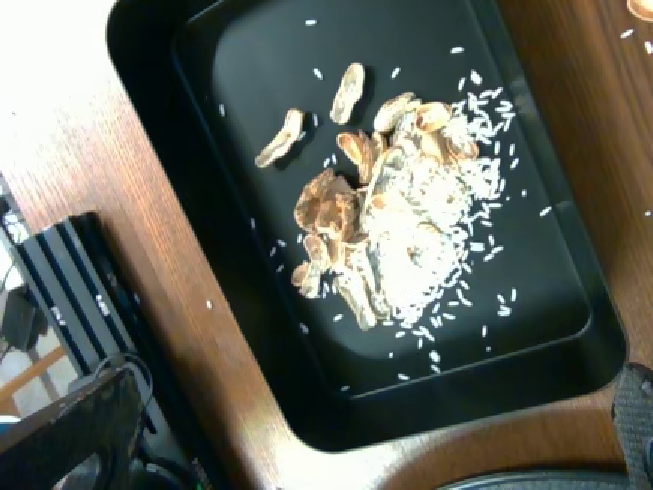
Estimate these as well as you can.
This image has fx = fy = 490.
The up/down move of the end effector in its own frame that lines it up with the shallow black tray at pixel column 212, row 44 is 0.04 m up.
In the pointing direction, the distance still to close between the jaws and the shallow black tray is 0.22 m.
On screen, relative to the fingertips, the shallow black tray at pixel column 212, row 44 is higher.
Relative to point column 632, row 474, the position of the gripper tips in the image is higher.
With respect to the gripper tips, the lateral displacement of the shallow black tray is 0.10 m left.
